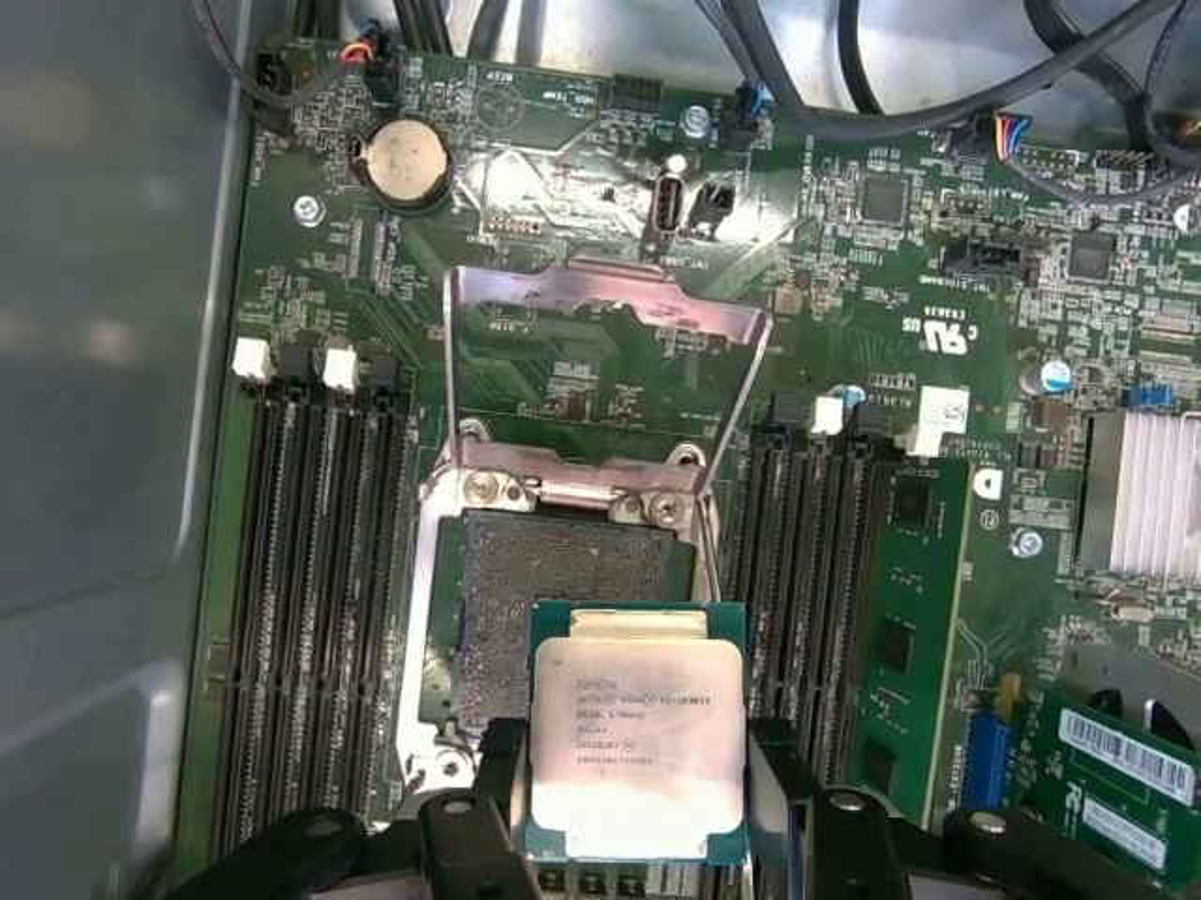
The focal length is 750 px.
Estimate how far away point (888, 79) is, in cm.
20.8
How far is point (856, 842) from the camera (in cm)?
9.9
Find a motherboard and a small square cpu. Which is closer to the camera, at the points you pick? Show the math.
Motherboard: at (593, 338), depth ≈ 19.1 cm
Small square cpu: at (635, 713), depth ≈ 15.1 cm
Comparison: 15.1 < 19.1
Closer: small square cpu
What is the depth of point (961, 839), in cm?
10.5
